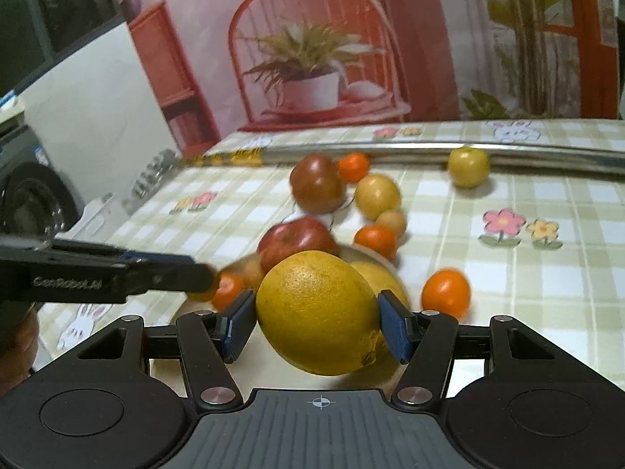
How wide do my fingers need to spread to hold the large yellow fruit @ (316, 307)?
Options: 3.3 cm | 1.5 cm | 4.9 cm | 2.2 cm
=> 4.9 cm
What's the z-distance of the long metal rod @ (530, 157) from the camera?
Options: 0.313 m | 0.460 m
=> 0.313 m
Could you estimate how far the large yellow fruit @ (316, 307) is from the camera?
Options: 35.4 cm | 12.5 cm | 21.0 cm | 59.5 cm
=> 12.5 cm
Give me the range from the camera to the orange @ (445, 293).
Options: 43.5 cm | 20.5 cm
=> 20.5 cm
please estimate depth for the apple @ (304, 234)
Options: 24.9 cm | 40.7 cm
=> 24.9 cm
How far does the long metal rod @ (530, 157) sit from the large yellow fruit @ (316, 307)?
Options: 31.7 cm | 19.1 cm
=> 31.7 cm
